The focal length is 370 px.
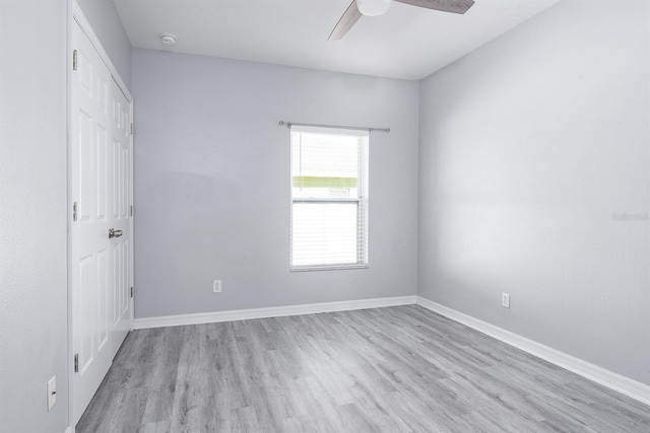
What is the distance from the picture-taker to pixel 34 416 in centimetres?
138

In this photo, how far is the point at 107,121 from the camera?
2.45m

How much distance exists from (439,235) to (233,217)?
7.14 feet

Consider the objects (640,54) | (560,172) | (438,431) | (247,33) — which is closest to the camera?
(438,431)

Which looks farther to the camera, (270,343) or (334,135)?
(334,135)

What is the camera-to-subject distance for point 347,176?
164 inches

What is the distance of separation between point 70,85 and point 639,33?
10.3 feet

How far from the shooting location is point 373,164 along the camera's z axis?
13.8ft

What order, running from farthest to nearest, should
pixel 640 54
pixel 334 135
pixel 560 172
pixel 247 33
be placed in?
pixel 334 135 > pixel 247 33 > pixel 560 172 > pixel 640 54

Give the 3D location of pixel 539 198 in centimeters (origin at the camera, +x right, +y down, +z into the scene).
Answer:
(164, -14, 285)

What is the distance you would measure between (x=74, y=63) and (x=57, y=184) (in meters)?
0.63

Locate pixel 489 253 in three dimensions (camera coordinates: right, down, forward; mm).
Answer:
(1467, 327, 3338)

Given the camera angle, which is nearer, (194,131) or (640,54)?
(640,54)

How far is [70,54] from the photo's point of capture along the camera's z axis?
174 centimetres

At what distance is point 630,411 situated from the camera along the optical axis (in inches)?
81.7

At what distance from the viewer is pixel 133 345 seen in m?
3.01

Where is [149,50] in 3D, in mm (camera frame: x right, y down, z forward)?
(-1627, -1547, 3465)

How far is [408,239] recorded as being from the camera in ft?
14.3

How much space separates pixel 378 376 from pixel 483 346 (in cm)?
108

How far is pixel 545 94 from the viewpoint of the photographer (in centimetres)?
279

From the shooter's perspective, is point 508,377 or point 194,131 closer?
point 508,377

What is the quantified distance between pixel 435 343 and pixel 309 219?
1758 mm

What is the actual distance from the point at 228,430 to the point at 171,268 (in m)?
2.02
